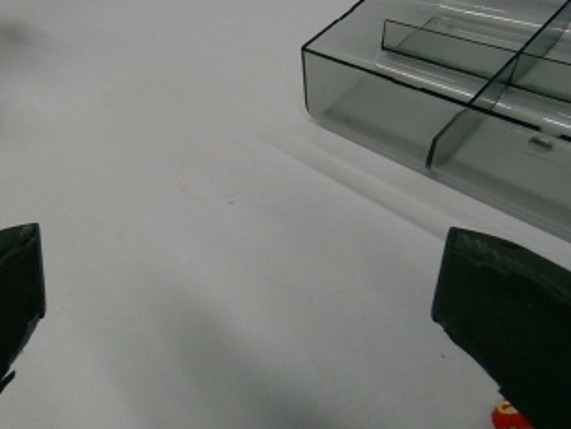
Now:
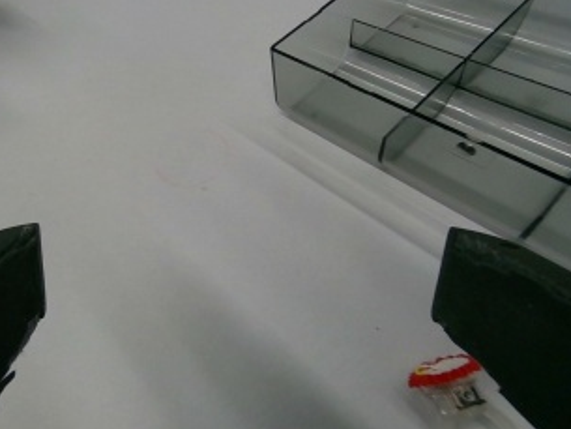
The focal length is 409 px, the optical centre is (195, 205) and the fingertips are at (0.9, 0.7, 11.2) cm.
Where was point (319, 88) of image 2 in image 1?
[355, 90]
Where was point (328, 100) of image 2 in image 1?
[365, 103]
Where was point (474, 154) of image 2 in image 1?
[551, 150]
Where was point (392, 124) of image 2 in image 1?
[444, 122]
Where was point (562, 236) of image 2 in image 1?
out of view
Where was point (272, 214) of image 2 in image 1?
[307, 228]
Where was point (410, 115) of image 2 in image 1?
[468, 109]
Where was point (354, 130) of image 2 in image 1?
[394, 135]
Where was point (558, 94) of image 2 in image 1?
out of view
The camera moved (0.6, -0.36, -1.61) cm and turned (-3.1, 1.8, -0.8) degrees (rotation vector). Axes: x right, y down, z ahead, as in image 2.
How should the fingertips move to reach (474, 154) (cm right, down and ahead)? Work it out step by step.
In image 1: (551, 150)
Lens distortion: small
With the camera's turn undone = (551, 150) rotated by (3.1, -1.8, 0.8) degrees = (533, 134)
Parallax in x = 533 − 474 = 59 px
Pixels from centre = 533 − 195 = 338 px
Depth = (focal length × move right − pixels from centre × move ahead) ÷ parallax = (409 × 0.6 − 338 × (-1.61)) ÷ 59 = (245.4 − (-544.18)) ÷ 59 = 789.58 ÷ 59 = 13.4 cm
Right of the camera = (x − centre x) × depth ÷ focal length = (474 − 195) × 13.4 ÷ 409 = 9.1 cm
Down from the camera = (y − centre y) × depth ÷ focal length = (154 − 205) × 13.4 ÷ 409 = -1.7 cm
From the fingertips = (right, down, depth) − fingertips = (9.1, -1.7, 13.4) − (0.9, 0.7, 11.2) = (8.2, -2.4, 2.2) cm
Between the fingers? no
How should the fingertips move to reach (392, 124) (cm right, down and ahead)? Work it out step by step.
In image 1: (444, 122)
Lens distortion: small
With the camera's turn undone = (444, 122) rotated by (3.1, -1.8, 0.8) degrees = (431, 104)
Parallax in x = 431 − 392 = 39 px
Pixels from centre = 431 − 195 = 236 px
Depth = (focal length × move right − pixels from centre × move ahead) ÷ parallax = (409 × 0.6 − 236 × (-1.61)) ÷ 39 = (245.4 − (-379.96)) ÷ 39 = 625.36 ÷ 39 = 16.0 cm
Right of the camera = (x − centre x) × depth ÷ focal length = (392 − 195) × 16.0 ÷ 409 = 7.7 cm
Down from the camera = (y − centre y) × depth ÷ focal length = (124 − 205) × 16.0 ÷ 409 = -3.2 cm
From the fingertips = (right, down, depth) − fingertips = (7.7, -3.2, 16.0) − (0.9, 0.7, 11.2) = (6.8, -3.9, 4.8) cm
Between the fingers? no
